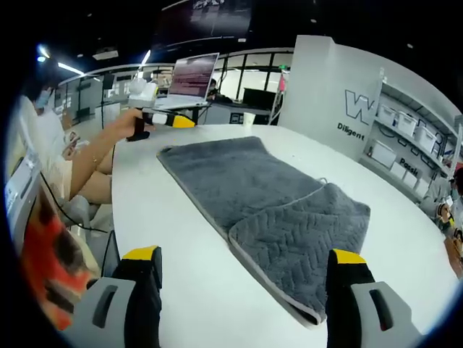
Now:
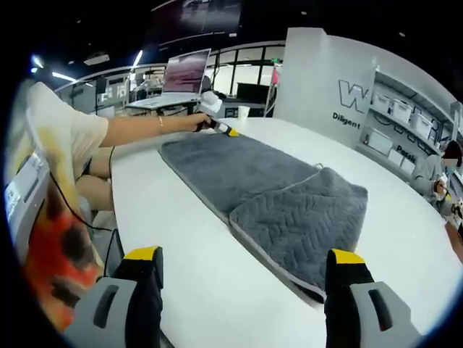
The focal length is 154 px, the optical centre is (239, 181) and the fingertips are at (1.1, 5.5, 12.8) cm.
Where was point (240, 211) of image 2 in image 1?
[240, 227]
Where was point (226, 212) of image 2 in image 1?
[226, 227]
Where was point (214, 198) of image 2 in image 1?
[214, 211]
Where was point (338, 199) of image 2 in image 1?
[339, 218]
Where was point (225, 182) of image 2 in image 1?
[226, 194]
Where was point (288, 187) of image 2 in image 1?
[290, 203]
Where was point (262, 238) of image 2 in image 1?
[261, 257]
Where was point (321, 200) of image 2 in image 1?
[323, 219]
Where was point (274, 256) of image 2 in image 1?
[272, 276]
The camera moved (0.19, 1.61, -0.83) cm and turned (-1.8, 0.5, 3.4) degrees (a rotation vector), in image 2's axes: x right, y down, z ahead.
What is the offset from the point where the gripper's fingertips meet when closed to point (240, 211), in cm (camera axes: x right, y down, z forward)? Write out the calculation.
Same point in image 1: (240, 227)
Lens distortion: too large to triangulate
Depth by eye ≈ 23.5 cm
Right of the camera = (x - centre x) * depth / focal length = (240 - 239) * 23.5 / 154 = 0.2 cm
Down from the camera = (y - centre y) * depth / focal length = (211 - 181) * 23.5 / 154 = 4.6 cm
From the fingertips = (right, down, depth) - fingertips = (0.2, 4.6, 23.5) - (1.1, 5.5, 12.8) = (-0.9, -0.9, 10.7) cm
Would the fingertips close on that exact spot? no
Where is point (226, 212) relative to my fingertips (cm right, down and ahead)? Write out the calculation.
Same point in image 1: (226, 227)
Lens distortion: too large to triangulate
Depth by eye ≈ 23.4 cm
Right of the camera = (x - centre x) * depth / focal length = (226 - 239) * 23.4 / 154 = -2.0 cm
Down from the camera = (y - centre y) * depth / focal length = (212 - 181) * 23.4 / 154 = 4.7 cm
From the fingertips = (right, down, depth) - fingertips = (-2.0, 4.7, 23.4) - (1.1, 5.5, 12.8) = (-3.1, -0.8, 10.6) cm
Would the fingertips close on that exact spot? no
